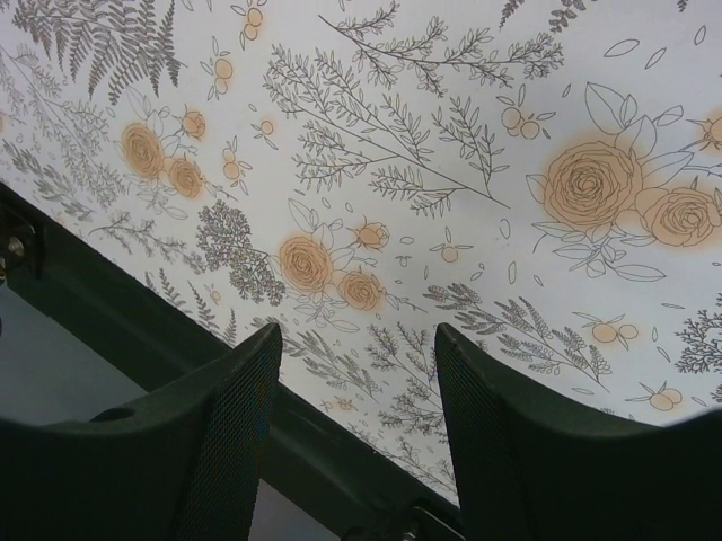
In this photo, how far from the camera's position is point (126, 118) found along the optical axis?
12.18 inches

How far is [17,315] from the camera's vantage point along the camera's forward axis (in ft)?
1.610

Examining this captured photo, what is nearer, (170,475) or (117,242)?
(170,475)

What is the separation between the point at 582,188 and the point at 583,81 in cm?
4.7

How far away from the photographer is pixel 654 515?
0.142ft

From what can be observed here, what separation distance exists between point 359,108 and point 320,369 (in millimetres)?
182

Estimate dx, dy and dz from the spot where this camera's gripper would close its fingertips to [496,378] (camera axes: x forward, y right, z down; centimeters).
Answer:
(-5.3, 3.1, 0.3)

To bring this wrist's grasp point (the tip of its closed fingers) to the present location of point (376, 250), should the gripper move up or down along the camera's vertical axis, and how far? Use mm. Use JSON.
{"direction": "up", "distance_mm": 34}

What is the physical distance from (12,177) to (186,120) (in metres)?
0.226

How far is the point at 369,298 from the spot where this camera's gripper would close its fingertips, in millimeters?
131

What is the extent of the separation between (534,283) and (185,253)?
0.248 metres

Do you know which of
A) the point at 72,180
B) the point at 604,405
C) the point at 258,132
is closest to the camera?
the point at 604,405

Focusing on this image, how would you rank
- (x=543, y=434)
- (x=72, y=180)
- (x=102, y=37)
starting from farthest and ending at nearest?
1. (x=72, y=180)
2. (x=102, y=37)
3. (x=543, y=434)

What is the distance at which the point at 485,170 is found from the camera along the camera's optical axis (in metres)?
0.221

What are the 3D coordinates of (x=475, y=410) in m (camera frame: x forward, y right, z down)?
(0.097, 0.025, 0.030)

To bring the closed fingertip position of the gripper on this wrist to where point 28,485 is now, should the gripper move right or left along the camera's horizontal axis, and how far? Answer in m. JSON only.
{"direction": "left", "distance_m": 0.031}

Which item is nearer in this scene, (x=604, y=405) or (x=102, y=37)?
(x=604, y=405)

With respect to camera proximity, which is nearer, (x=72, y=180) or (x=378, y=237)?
(x=378, y=237)

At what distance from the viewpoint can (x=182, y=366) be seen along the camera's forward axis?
0.395 metres

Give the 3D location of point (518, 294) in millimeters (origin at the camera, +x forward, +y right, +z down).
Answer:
(239, 85, 10)

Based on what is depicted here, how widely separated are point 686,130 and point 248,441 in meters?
0.205

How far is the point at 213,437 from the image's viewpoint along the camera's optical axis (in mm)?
83

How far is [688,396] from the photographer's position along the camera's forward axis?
221 mm

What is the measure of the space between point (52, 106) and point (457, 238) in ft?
1.064

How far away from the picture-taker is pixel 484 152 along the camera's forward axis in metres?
0.218

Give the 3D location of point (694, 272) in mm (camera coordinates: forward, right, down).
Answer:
(199, 152, -2)

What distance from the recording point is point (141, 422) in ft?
0.224
